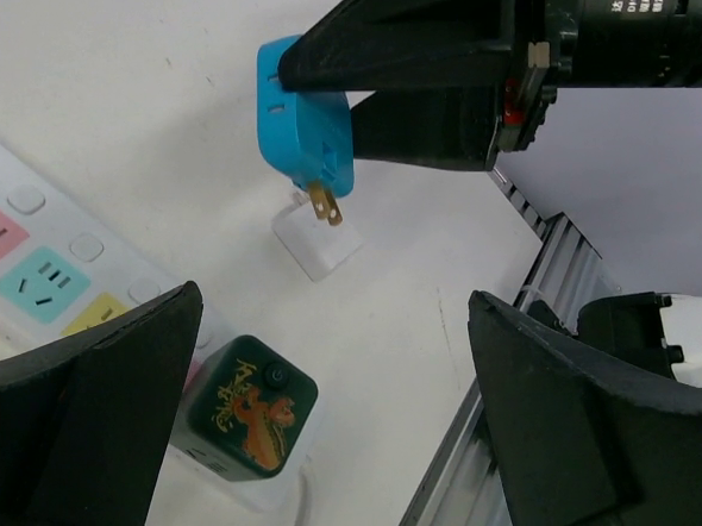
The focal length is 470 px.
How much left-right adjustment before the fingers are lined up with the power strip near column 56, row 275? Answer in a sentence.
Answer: For the fingers to line up with the power strip near column 56, row 275, the hand should shift 161 millimetres left.
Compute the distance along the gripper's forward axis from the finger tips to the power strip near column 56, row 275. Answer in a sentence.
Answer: The remaining forward travel before the fingers are even with the power strip near column 56, row 275 is 67 millimetres.
